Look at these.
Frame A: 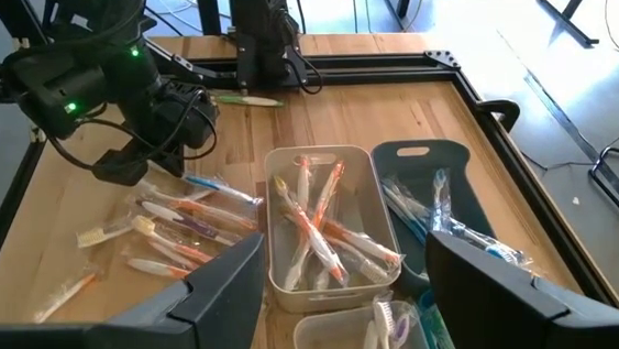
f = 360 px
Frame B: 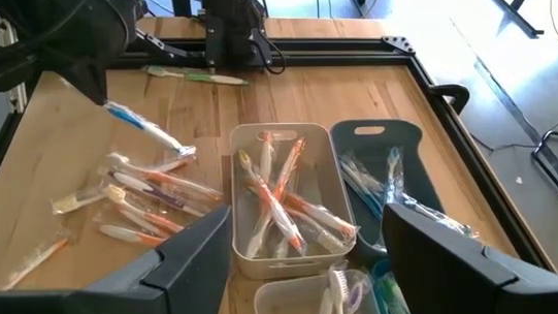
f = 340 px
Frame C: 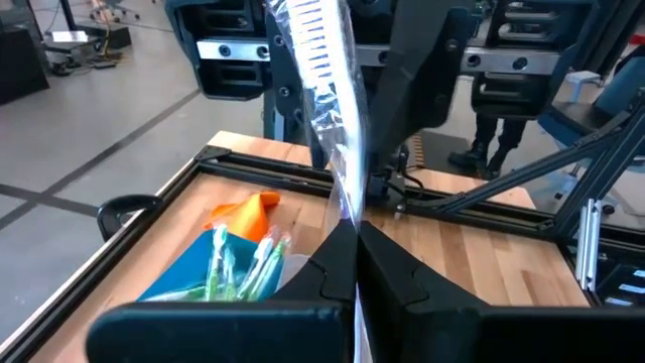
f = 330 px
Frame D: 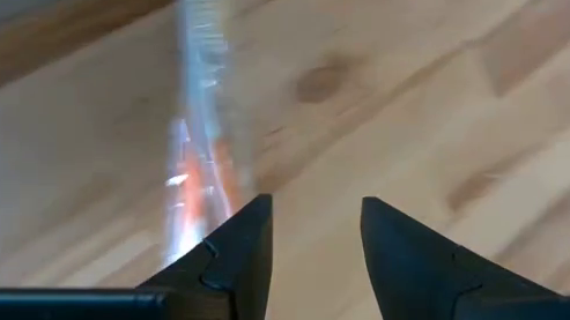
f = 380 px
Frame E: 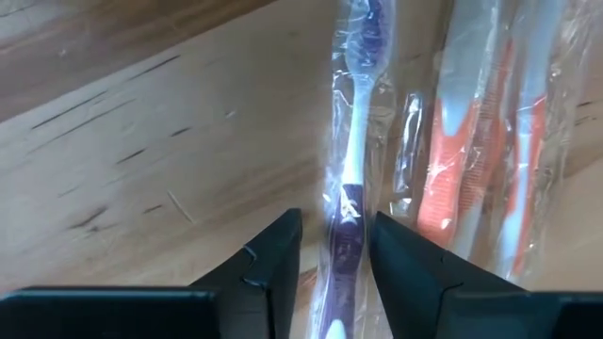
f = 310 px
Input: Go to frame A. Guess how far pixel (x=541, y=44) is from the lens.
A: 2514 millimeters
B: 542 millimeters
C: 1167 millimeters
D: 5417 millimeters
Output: A: 2514 millimeters
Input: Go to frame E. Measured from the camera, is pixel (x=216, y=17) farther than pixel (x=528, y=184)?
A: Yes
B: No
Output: B: No
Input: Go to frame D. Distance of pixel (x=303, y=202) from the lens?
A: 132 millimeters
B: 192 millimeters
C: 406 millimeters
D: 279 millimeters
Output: B: 192 millimeters
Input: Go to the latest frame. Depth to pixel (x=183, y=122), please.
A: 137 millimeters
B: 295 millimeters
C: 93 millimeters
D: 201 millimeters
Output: C: 93 millimeters
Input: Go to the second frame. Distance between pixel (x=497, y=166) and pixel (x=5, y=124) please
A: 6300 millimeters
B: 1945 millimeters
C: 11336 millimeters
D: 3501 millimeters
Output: B: 1945 millimeters
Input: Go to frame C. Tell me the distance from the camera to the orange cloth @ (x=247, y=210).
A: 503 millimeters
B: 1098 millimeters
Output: A: 503 millimeters
